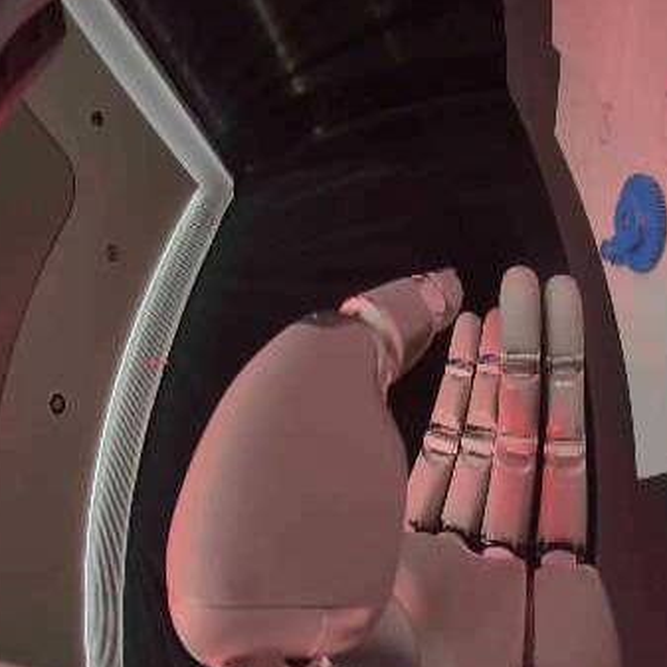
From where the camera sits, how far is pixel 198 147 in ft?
4.78

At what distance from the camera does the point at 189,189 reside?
1.46m

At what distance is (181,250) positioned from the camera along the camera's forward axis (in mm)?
1389

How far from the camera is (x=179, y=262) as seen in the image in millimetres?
1378

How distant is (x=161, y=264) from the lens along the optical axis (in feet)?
4.43

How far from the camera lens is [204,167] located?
1492 mm
